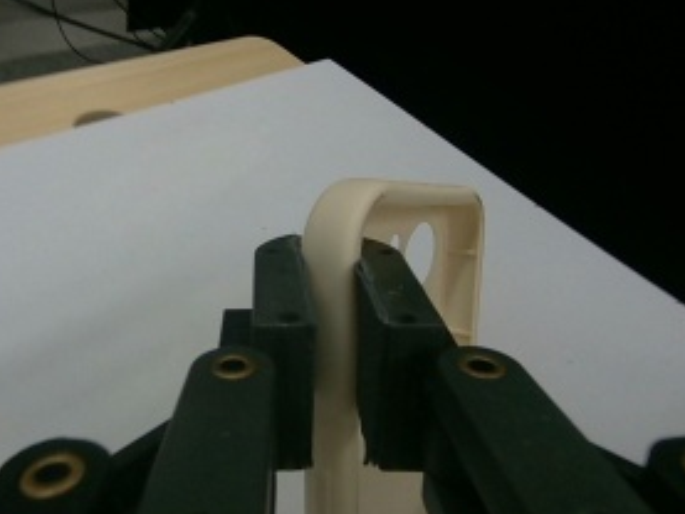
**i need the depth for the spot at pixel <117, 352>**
0.260m

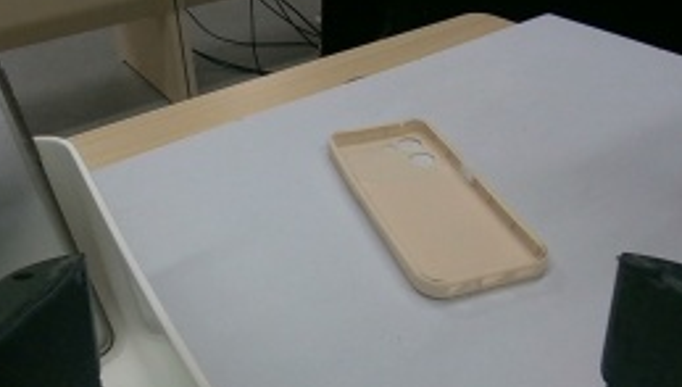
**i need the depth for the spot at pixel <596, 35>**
0.618m

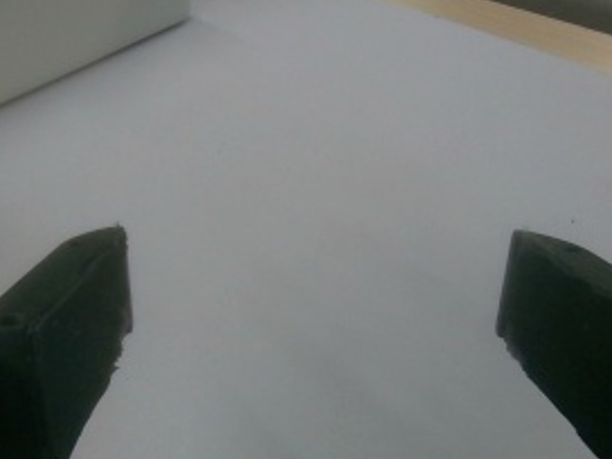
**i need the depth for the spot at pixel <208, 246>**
0.248m

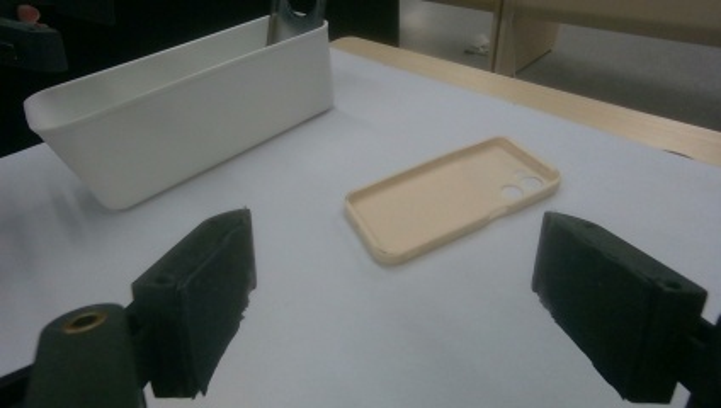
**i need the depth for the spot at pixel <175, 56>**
0.387m

